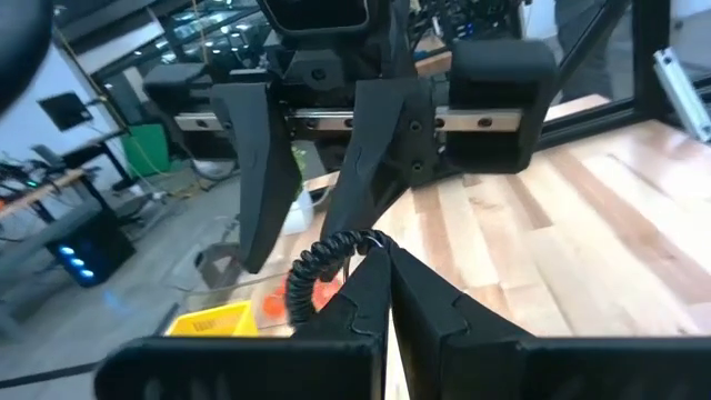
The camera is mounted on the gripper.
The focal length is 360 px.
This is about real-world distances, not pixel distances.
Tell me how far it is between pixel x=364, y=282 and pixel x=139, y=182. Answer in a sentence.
It comes to 556.9 cm.
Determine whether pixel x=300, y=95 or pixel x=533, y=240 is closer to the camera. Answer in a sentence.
Pixel x=300, y=95 is in front.
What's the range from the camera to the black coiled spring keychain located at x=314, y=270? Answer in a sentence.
It's roughly 13.1 cm from the lens.
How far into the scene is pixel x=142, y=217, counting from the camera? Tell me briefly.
436.0 cm.
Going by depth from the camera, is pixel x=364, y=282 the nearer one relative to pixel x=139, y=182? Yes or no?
Yes
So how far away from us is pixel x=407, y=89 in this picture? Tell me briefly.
Looks like 15.1 cm.
